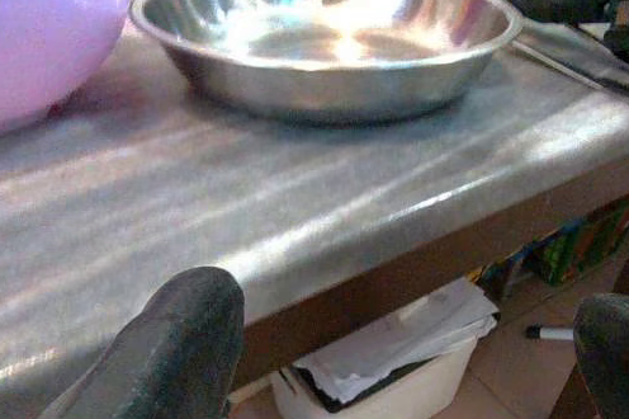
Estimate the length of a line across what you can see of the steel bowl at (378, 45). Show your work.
Real size: about 12.5 cm
Opposite edges: (162, 45), (504, 45)
Size in pixels = 504 - 162 = 342 px
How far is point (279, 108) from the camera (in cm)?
19.0
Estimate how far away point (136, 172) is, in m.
0.17
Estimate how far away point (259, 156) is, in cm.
18.1
